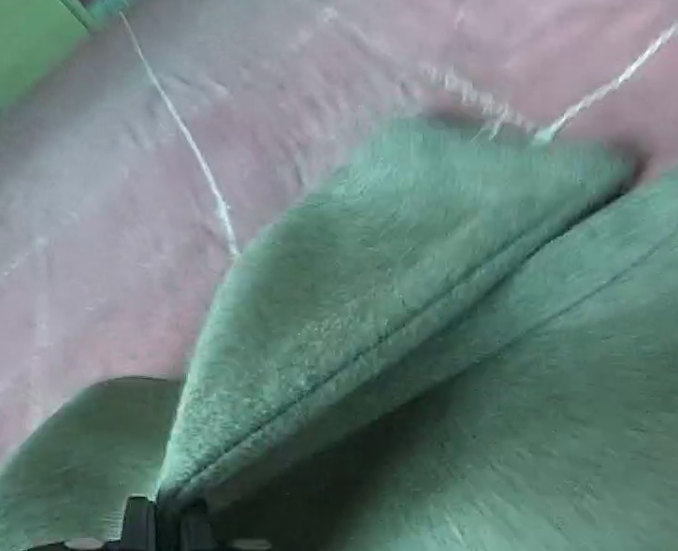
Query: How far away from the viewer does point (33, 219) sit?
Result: 24.3 in
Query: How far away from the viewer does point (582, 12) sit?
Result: 13.3 in
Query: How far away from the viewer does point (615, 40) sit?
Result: 12.0 in
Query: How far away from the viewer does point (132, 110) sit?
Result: 26.2 in
